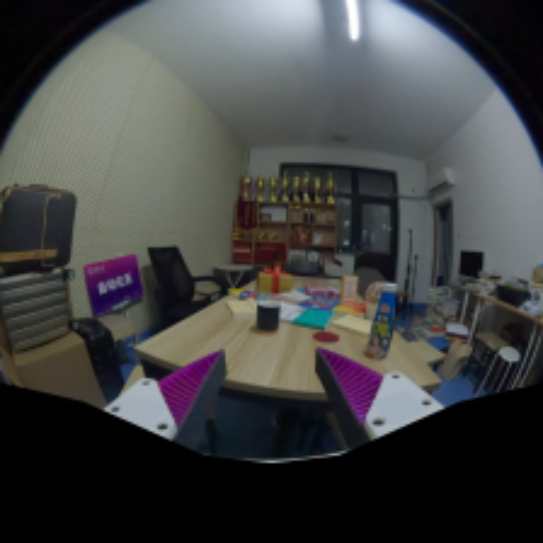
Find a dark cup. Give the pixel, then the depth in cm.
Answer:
(267, 316), 68 centimetres
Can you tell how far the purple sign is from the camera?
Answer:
around 136 centimetres
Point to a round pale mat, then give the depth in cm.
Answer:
There isn't a round pale mat in this view.
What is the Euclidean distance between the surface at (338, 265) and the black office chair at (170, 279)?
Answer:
around 259 centimetres
